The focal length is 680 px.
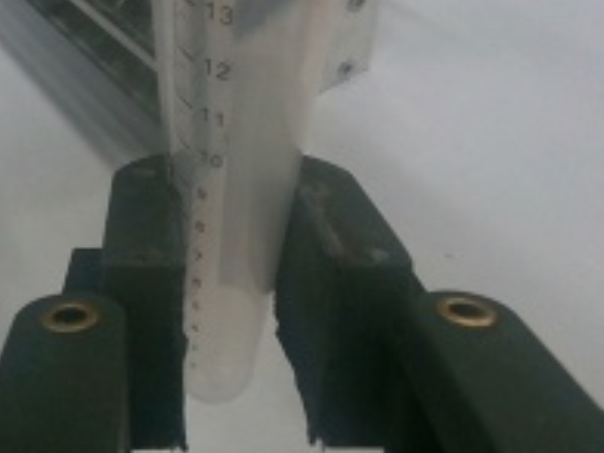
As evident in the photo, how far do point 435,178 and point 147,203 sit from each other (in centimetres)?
18.2

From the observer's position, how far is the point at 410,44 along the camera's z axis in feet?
1.022

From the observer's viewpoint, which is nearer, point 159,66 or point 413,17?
point 159,66

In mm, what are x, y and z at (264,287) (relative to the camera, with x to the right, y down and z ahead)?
(-6, 9, 98)

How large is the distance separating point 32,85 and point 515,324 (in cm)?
25.6

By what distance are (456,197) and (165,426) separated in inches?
7.35

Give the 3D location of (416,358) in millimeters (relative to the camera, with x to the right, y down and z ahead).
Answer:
(11, 14, 73)

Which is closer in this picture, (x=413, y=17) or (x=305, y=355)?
(x=305, y=355)

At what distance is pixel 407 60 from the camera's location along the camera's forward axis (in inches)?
11.93

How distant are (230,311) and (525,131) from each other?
0.673 feet

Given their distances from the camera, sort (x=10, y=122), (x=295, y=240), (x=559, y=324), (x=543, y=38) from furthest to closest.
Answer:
(x=543, y=38) > (x=10, y=122) > (x=559, y=324) > (x=295, y=240)

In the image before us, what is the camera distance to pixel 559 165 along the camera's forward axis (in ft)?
0.861

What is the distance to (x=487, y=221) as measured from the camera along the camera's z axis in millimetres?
243

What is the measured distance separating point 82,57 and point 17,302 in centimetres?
13.5

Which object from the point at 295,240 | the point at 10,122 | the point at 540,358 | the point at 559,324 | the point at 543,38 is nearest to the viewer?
the point at 540,358

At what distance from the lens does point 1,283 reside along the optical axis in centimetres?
20.9

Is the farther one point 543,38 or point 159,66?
point 543,38

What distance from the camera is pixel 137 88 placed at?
0.804 ft

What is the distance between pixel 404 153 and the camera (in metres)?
0.263

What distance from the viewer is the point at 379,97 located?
28.5cm

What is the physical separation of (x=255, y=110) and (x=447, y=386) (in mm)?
34

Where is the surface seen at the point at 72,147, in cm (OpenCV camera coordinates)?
(-9.0, -3.1, 25.5)

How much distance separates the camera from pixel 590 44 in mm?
316
